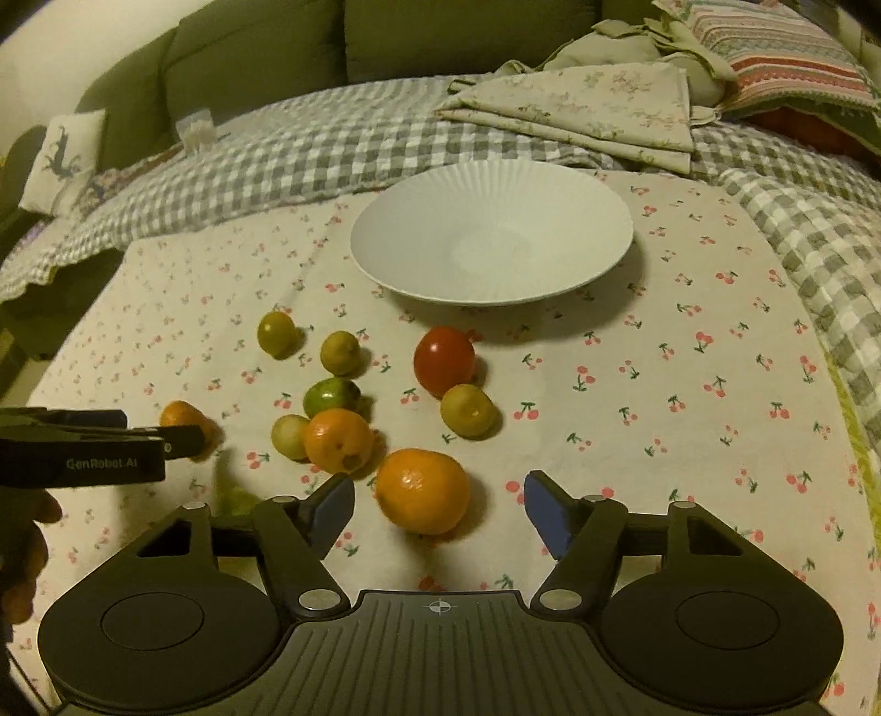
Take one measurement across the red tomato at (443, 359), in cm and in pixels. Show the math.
Actual size ≈ 3.5 cm
Edge pixels: (414, 374), (472, 345)
Size in the image = √((472 - 414)² + (374 - 345)²) = 65 px
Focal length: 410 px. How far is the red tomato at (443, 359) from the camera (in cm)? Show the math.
Depth = focal length · actual size / size in the image = 410 · 3.5 / 65 = 22.1 cm
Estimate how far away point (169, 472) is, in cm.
22.8
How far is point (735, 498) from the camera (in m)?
0.16
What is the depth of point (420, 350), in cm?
22.6
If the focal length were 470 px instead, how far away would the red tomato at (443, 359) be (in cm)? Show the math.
Depth = focal length · actual size / size in the image = 470 · 3.5 / 65 = 25.3 cm
